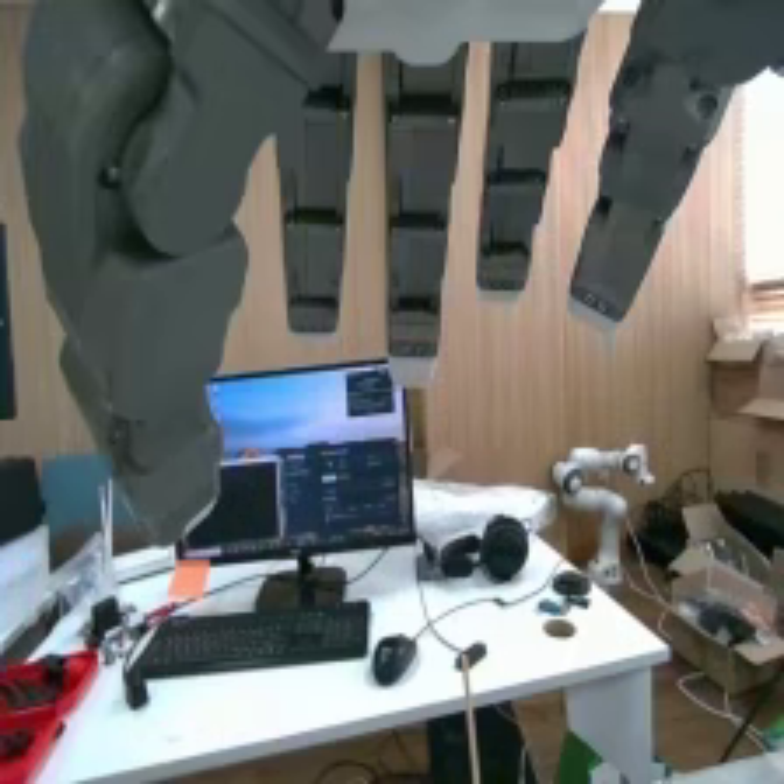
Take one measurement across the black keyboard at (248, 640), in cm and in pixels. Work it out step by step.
Real size ≈ 42.1 cm
Opposite edges: (147, 649), (367, 631)
Apparent size = √((367 − 147)² + (649 − 631)²) = 221 px
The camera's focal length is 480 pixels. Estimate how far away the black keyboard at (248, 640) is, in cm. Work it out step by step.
Distance = focal length × real size / apparent size = 480 × 42.1 / 221 = 91.4 cm
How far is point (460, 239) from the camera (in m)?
2.62
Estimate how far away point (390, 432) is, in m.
1.08
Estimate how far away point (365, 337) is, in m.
2.63
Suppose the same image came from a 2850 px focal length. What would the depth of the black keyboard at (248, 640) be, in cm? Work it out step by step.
Distance = focal length × real size / apparent size = 2850 × 42.1 / 221 = 542.9 cm
